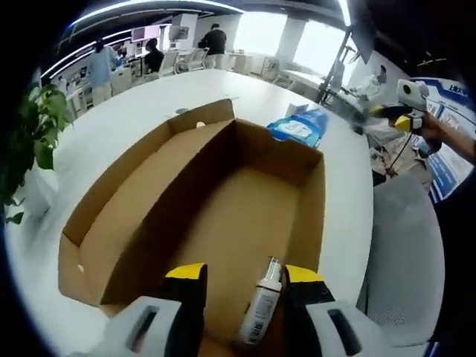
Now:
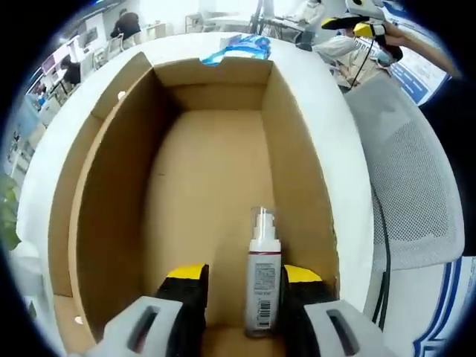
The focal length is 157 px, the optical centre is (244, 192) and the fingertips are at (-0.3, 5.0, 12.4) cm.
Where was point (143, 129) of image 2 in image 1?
[213, 168]
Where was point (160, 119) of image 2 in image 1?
[225, 163]
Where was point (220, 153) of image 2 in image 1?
[260, 210]
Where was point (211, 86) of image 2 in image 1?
[271, 154]
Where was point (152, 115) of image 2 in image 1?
[222, 158]
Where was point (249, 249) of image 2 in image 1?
[258, 283]
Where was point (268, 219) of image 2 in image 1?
[277, 267]
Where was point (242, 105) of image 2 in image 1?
[288, 178]
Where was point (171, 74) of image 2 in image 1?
[246, 131]
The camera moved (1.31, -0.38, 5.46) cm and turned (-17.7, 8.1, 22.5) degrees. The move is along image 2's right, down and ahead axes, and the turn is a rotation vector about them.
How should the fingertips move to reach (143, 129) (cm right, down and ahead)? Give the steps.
Match in image 1: (213, 168)
Lens distortion: too large to triangulate
Estimated depth ≈ 14.2 cm
Right of the camera ≈ -11.5 cm
Down from the camera ≈ -7.2 cm
Offset = (right, down, depth) - fingertips = (-11.5, -7.2, 14.2) - (-0.3, 5.0, 12.4) = (-11.2, -12.2, 1.8) cm
Between the fingers? no
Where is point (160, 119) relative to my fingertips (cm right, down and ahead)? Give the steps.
Match in image 1: (225, 163)
Lens distortion: too large to triangulate
Estimated depth ≈ 17.6 cm
Right of the camera ≈ -11.6 cm
Down from the camera ≈ -10.1 cm
Offset = (right, down, depth) - fingertips = (-11.6, -10.1, 17.6) - (-0.3, 5.0, 12.4) = (-11.3, -15.1, 5.2) cm
Between the fingers? no
